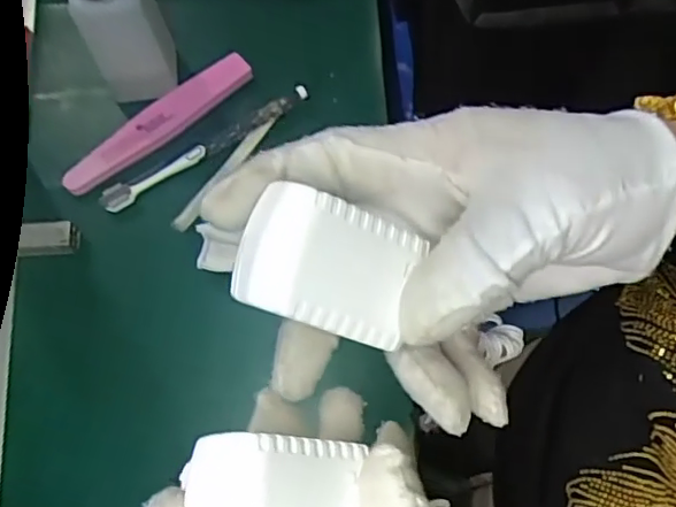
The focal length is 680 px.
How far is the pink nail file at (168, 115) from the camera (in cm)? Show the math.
Edge pixels: (68, 191), (244, 59)
True span ≈ 17.8 cm
Span in the image = √((244 - 68)² + (191 - 59)²) = 220 px
Distance from the camera = focal length × true span / span in the image = 680 × 17.8 / 220 = 55.0 cm
